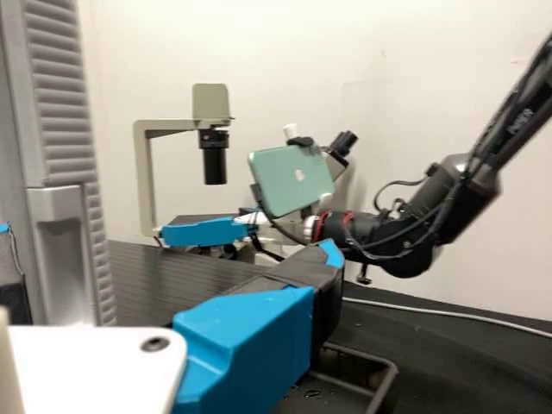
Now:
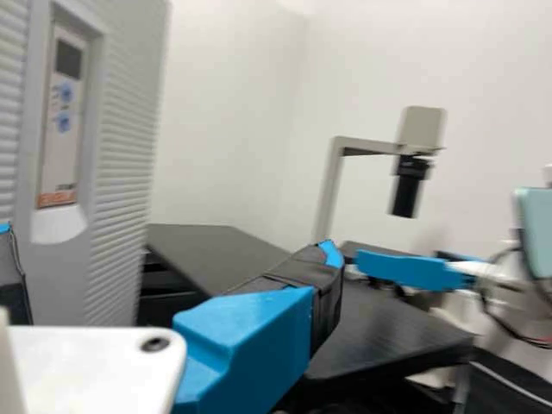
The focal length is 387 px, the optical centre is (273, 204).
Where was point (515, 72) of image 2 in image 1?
[285, 39]
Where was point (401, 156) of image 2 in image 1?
[200, 131]
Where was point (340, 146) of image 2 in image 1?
[143, 129]
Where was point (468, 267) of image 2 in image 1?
[245, 219]
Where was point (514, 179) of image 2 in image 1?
[303, 132]
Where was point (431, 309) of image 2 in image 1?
[256, 256]
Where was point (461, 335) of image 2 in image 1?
[261, 271]
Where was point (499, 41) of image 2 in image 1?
[269, 13]
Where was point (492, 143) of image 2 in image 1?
[281, 104]
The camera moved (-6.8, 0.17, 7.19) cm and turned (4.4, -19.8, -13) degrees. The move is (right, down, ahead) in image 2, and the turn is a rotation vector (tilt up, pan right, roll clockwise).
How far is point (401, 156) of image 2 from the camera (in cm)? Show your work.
Same point in image 1: (200, 131)
Lens distortion: small
Without the rotation = (200, 131) rotated by (-4.4, 19.8, 13) degrees = (349, 162)
Disparity in x = 349 - 401 = -52 px
Pixels from centre = 349 - 273 = 76 px
Depth = (focal length * move right - pixels from centre * move ahead) / disparity = (387 * (-6.8) - 76 * 7.19) / (-52) = (-2631.6 - 546.44) / (-52) = -3178.04 / (-52) = 61.1 cm
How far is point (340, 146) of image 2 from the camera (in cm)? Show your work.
Same point in image 1: (143, 129)
Lens distortion: small
Without the rotation = (143, 129) rotated by (-4.4, 19.8, 13) degrees = (297, 151)
Disparity in x = 297 - 340 = -43 px
Pixels from centre = 297 - 273 = 24 px
Depth = (focal length * move right - pixels from centre * move ahead) / disparity = (387 * (-6.8) - 24 * 7.19) / (-43) = (-2631.6 - 172.56) / (-43) = -2804.16 / (-43) = 65.2 cm
